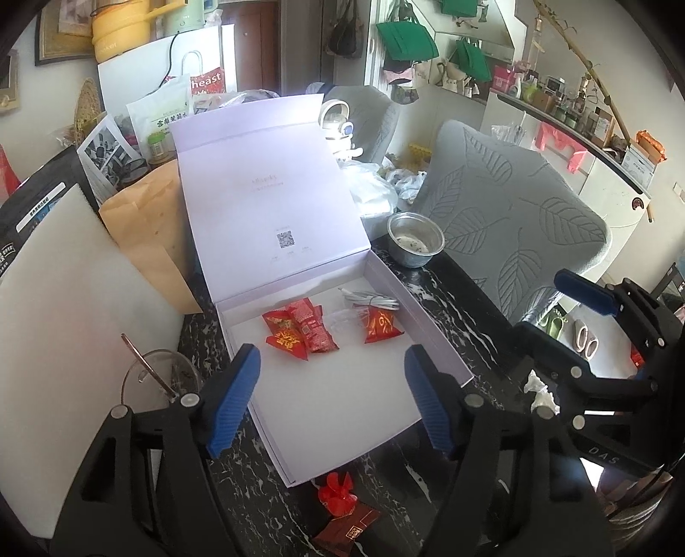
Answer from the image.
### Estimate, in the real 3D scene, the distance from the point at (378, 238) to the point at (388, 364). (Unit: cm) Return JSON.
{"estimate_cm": 23.9}

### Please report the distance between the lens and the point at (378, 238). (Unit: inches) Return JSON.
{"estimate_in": 18.4}

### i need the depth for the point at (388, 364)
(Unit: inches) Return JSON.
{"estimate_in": 12.1}

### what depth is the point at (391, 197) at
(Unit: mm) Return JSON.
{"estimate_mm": 404}

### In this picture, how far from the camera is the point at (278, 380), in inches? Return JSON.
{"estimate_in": 11.3}

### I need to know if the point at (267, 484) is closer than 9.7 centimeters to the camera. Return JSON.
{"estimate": false}

